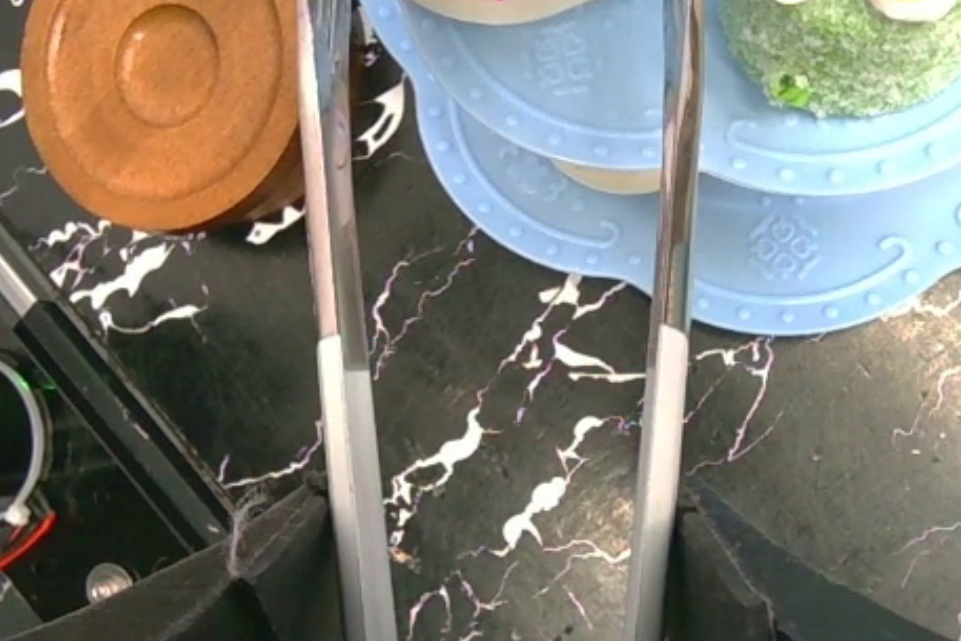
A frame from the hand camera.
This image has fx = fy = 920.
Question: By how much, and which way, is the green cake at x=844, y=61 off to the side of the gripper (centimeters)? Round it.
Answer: Right 6 cm.

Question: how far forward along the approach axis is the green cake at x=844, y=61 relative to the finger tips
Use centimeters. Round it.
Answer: 7 cm.

